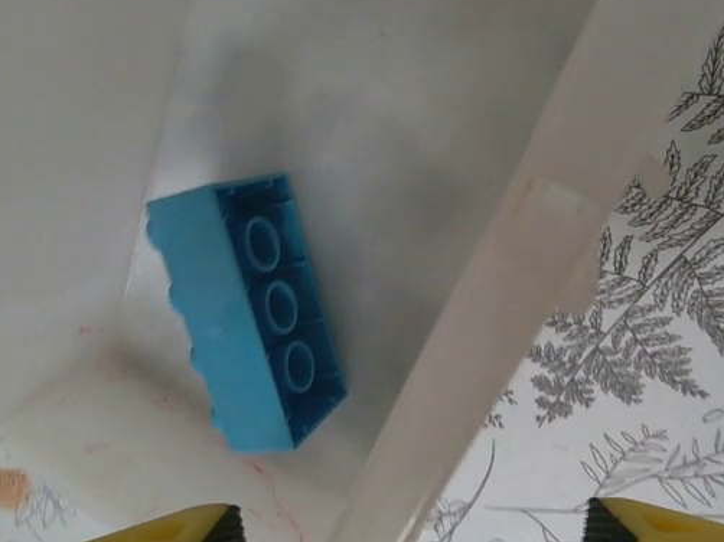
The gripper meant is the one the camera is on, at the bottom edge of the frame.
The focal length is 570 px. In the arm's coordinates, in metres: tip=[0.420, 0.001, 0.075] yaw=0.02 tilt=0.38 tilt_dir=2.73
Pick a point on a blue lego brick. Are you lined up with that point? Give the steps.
Blue lego brick: at (228, 240)
Spot straight below the gripper: (415, 526)
Error right in the image ≈ -0.052 m
Error up in the image ≈ 0.042 m
Image right, in the arm's axes = (cos(yaw), sin(yaw)) = (cos(0.02), sin(0.02)) = (1.000, 0.020)
Image up, in the arm's axes = (-sin(yaw), cos(yaw)) = (-0.020, 1.000)
Move = error right × image right + error up × image up = -0.052 × (1.000, 0.020) + 0.042 × (-0.020, 1.000) = (-0.053, 0.041) m
New position = tip + move = (0.420, 0.001) + (-0.053, 0.041) = (0.367, 0.042) m
Length of the move = √((-0.053)² + 0.041²) = 0.067 m
Lined up (within 0.02 m)? 0.067 ≥ 0.02, so no
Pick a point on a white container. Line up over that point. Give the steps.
White container: at (393, 88)
Spot straight below the gripper: (415, 526)
Error right in the image ≈ -0.025 m
Error up in the image ≈ 0.075 m
Image right, in the arm's axes = (cos(yaw), sin(yaw)) = (cos(0.02), sin(0.02)) = (1.000, 0.020)
Image up, in the arm's axes = (-sin(yaw), cos(yaw)) = (-0.020, 1.000)
Move = error right × image right + error up × image up = -0.025 × (1.000, 0.020) + 0.075 × (-0.020, 1.000) = (-0.027, 0.074) m
New position = tip + move = (0.420, 0.001) + (-0.027, 0.074) = (0.393, 0.075) m
Length of the move = √((-0.027)² + 0.074²) = 0.079 m
Lined up to begin with (within 0.02 m)? 0.079 ≥ 0.02, so no
